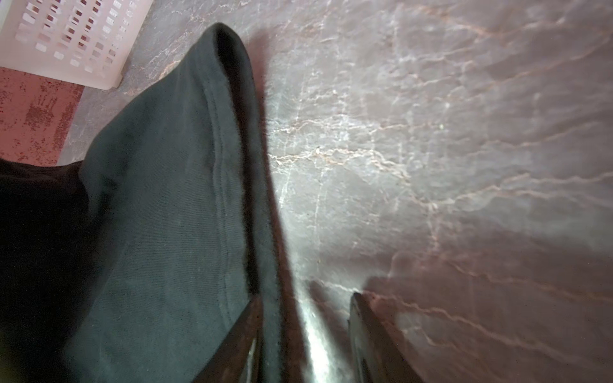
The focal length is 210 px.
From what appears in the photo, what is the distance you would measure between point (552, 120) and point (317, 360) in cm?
13.3

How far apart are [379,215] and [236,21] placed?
0.660ft

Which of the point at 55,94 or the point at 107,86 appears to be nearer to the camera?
the point at 107,86

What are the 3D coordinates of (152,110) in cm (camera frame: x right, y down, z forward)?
(-12.5, -5.9, 18.0)

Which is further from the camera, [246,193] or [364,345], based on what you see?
[246,193]

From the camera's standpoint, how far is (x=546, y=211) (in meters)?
0.074

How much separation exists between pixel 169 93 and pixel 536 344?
0.236 meters

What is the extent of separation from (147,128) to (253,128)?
11.2 cm

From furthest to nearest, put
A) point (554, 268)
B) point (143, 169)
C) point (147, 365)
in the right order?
point (143, 169), point (147, 365), point (554, 268)

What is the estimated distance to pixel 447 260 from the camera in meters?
0.085

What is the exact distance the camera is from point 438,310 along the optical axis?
0.084m

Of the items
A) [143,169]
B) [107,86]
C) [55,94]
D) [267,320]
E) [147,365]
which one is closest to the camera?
[267,320]

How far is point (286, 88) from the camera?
14.6 cm

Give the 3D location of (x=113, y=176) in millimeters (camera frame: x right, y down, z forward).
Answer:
(-172, -8, 196)

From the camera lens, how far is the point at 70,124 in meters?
0.452

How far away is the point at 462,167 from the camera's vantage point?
0.291 feet

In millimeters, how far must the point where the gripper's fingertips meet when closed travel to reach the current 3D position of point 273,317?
24

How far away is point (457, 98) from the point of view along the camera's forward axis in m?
0.094

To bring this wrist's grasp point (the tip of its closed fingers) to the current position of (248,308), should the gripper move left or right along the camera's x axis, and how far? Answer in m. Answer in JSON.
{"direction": "left", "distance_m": 0.020}

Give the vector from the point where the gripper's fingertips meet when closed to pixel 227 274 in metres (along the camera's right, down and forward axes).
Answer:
(-0.039, -0.006, 0.021)

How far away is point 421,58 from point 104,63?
0.372m

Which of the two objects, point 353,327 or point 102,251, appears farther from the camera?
point 102,251

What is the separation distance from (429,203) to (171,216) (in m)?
0.154

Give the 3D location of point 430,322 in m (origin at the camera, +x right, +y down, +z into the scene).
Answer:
(0.050, 0.050, 0.084)

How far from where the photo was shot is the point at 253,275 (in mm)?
114

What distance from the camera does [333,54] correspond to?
13.2 centimetres

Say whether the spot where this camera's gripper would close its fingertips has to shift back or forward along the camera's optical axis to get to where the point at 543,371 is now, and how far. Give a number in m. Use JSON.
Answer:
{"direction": "back", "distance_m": 0.026}
